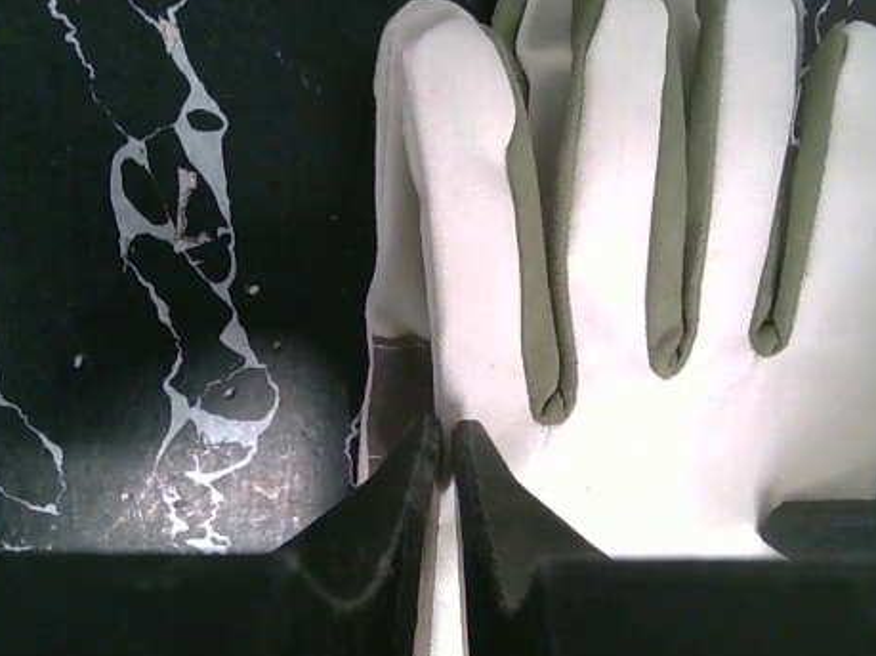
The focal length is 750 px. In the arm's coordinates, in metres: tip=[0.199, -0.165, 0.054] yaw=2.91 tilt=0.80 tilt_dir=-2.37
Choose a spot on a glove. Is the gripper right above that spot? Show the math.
Glove: at (647, 258)
Going straight down, the gripper lands at: (381, 393)
Error right in the image ≈ 0.053 m
Error up in the image ≈ 0.032 m
Image right, in the arm's axes = (cos(yaw), sin(yaw)) = (cos(2.91), sin(2.91)) = (-0.973, 0.230)
Image up, in the arm's axes = (-sin(yaw), cos(yaw)) = (-0.230, -0.973)
Move = error right × image right + error up × image up = 0.053 × (-0.973, 0.230) + 0.032 × (-0.230, -0.973) = (-0.059, -0.019) m
Target = tip + move = (0.199, -0.165) + (-0.059, -0.019) = (0.140, -0.184) m
Distance to move = √((-0.059)² + (-0.019)²) = 0.062 m
Lined up (within 0.02 m)? 0.062 ≥ 0.02, so no
